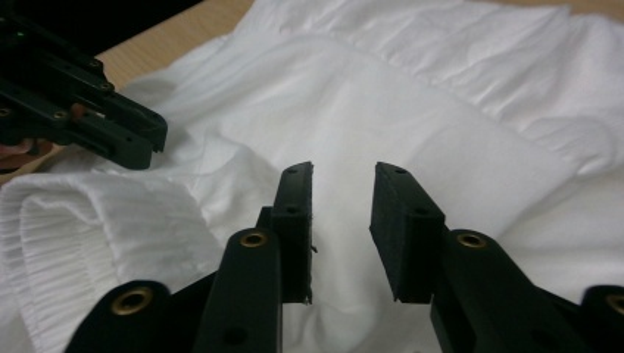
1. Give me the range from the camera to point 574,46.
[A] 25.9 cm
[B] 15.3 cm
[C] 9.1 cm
[A]
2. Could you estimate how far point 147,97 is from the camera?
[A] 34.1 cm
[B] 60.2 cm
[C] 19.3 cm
[A]
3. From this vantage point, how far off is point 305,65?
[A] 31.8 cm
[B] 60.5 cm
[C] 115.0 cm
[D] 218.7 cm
[A]
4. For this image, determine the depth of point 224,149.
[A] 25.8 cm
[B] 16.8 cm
[A]
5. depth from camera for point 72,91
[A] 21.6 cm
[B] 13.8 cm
[A]
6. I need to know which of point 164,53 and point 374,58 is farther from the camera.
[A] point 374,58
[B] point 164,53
[B]
